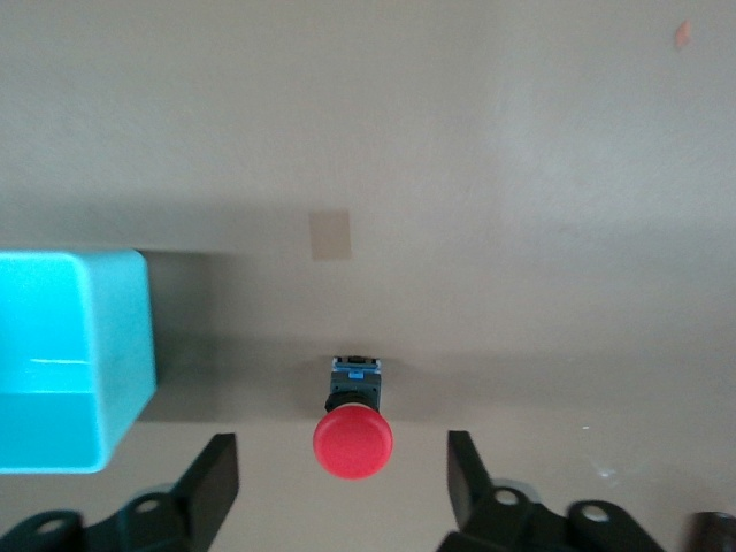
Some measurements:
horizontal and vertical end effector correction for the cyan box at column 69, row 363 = left 178 mm, then up 1 mm
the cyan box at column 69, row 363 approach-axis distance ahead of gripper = 111 mm
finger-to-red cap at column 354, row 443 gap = 47 mm
